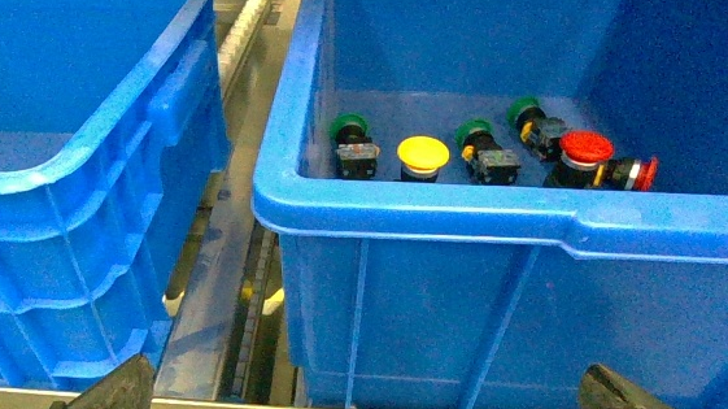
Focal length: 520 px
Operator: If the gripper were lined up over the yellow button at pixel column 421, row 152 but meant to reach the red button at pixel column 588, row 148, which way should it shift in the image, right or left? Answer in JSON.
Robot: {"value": "right"}
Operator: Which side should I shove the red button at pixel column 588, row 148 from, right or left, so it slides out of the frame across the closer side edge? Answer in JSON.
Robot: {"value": "left"}
